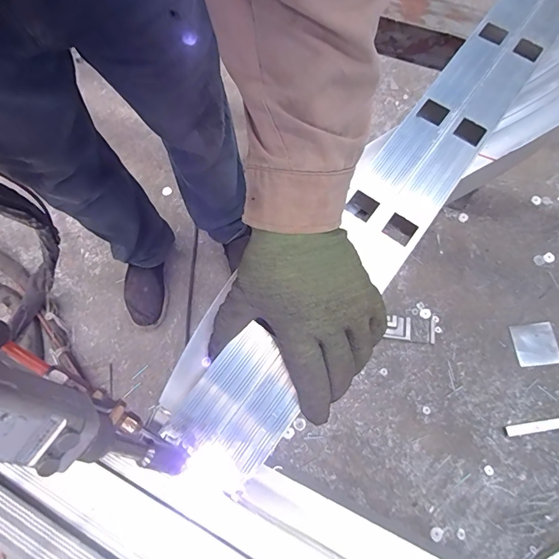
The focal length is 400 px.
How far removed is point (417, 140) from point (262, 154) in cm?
19.5

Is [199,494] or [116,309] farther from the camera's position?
[116,309]

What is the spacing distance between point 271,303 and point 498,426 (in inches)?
34.47

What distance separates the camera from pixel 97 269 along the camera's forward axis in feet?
3.523

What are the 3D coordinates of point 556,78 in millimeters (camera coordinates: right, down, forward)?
(331, -240, 465)

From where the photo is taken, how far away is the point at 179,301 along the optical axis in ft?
3.435

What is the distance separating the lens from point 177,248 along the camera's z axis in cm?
109.2

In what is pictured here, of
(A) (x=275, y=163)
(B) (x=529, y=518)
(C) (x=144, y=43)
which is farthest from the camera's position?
(B) (x=529, y=518)

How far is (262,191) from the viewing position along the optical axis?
0.993 ft

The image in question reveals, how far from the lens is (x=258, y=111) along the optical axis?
0.275m

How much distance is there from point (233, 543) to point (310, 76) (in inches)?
13.29

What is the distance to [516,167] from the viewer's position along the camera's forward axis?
1.180 meters

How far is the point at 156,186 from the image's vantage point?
1161 mm

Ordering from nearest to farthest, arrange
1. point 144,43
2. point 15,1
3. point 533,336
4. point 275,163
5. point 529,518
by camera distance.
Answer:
point 275,163 → point 15,1 → point 144,43 → point 529,518 → point 533,336

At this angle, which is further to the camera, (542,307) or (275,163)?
(542,307)

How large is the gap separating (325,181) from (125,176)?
2.138ft

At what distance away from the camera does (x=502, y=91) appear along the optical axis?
41.9cm

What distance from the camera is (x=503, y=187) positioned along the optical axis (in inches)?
44.87

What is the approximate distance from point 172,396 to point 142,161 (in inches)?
40.05

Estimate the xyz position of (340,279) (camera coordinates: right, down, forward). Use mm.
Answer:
(47, 0, 306)

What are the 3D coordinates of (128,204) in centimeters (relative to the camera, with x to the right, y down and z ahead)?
(-32.1, -15.9, 82.7)

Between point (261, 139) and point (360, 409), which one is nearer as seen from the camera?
point (261, 139)

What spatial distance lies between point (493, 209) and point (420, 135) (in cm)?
83.8
